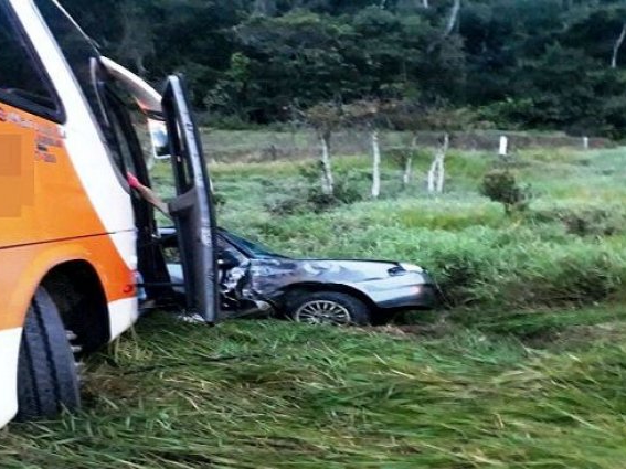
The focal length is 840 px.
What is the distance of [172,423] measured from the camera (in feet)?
11.4

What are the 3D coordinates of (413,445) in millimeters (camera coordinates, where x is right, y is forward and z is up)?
(382, 3200, -802)

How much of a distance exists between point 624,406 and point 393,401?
96 centimetres

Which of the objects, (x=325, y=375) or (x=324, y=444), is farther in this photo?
(x=325, y=375)

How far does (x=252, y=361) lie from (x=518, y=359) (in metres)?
1.43

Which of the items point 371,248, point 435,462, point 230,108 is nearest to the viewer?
point 435,462

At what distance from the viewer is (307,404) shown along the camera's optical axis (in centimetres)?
378

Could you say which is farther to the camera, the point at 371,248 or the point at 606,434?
the point at 371,248

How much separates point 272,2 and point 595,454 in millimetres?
35320

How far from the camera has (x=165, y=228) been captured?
242 inches

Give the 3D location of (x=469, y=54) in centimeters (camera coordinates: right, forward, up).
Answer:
(754, 4049, 866)

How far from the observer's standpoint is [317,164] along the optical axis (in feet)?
59.5

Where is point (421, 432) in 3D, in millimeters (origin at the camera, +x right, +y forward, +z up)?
(429, 3337, -784)

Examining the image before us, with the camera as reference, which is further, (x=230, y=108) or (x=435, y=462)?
(x=230, y=108)

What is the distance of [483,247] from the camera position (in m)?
9.44

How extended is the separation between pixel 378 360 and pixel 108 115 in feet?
6.44

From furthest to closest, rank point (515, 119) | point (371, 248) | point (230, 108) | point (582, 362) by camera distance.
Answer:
point (515, 119), point (230, 108), point (371, 248), point (582, 362)

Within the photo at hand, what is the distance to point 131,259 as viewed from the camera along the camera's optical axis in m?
4.43

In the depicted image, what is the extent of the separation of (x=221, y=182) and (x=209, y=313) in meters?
14.2

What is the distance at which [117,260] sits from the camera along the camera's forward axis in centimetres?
418

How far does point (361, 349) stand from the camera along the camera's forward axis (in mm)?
4744

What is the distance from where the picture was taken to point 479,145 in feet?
88.8

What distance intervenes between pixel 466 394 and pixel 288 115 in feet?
78.3
